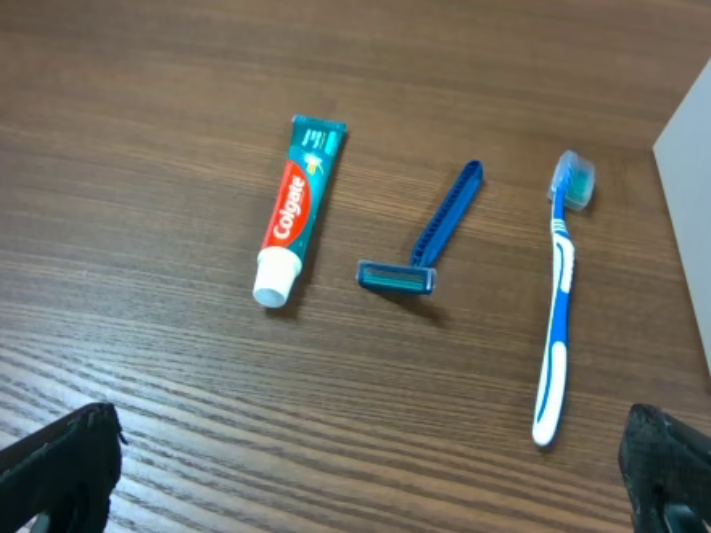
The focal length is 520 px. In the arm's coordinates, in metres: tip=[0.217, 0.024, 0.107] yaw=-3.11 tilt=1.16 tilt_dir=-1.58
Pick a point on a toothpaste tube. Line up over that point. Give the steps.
Toothpaste tube: at (317, 136)
Going straight down, the gripper lands: below the picture
Gap right in the picture ≈ -0.025 m
Gap up in the picture ≈ 0.223 m
Picture right, in the arm's axes = (cos(yaw), sin(yaw)) = (cos(-3.11), sin(-3.11)) = (-1.000, -0.032)
Picture up, in the arm's axes = (-sin(yaw), cos(yaw)) = (0.032, -1.000)
Move = gap right × picture right + gap up × picture up = -0.025 × (-1.000, -0.032) + 0.223 × (0.032, -1.000) = (0.032, -0.222) m
Target = tip + move = (0.217, 0.024) + (0.032, -0.222) = (0.249, -0.198) m
Distance to move = √(0.032² + (-0.222)²) = 0.224 m
Lined up to begin with (within 0.02 m)? 0.224 ≥ 0.02, so no
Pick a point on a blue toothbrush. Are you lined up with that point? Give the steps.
Blue toothbrush: at (571, 189)
Going straight down, the gripper lands: below the picture
Gap right in the picture ≈ 0.129 m
Gap up in the picture ≈ 0.192 m
Picture right, in the arm's axes = (cos(yaw), sin(yaw)) = (cos(-3.11), sin(-3.11)) = (-1.000, -0.032)
Picture up, in the arm's axes = (-sin(yaw), cos(yaw)) = (0.032, -1.000)
Move = gap right × picture right + gap up × picture up = 0.129 × (-1.000, -0.032) + 0.192 × (0.032, -1.000) = (-0.123, -0.196) m
Target = tip + move = (0.217, 0.024) + (-0.123, -0.196) = (0.094, -0.172) m
Distance to move = √((-0.123)² + (-0.196)²) = 0.231 m
Lined up (within 0.02 m)? 0.231 ≥ 0.02, so no
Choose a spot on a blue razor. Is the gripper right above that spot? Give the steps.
Blue razor: at (385, 277)
Going straight down, the gripper lands: below the picture
Gap right in the picture ≈ 0.016 m
Gap up in the picture ≈ 0.120 m
Picture right, in the arm's axes = (cos(yaw), sin(yaw)) = (cos(-3.11), sin(-3.11)) = (-1.000, -0.032)
Picture up, in the arm's axes = (-sin(yaw), cos(yaw)) = (0.032, -1.000)
Move = gap right × picture right + gap up × picture up = 0.016 × (-1.000, -0.032) + 0.120 × (0.032, -1.000) = (-0.012, -0.121) m
Target = tip + move = (0.217, 0.024) + (-0.012, -0.121) = (0.205, -0.097) m
Distance to move = √((-0.012)² + (-0.121)²) = 0.122 m
Lined up (within 0.02 m)? 0.122 ≥ 0.02, so no
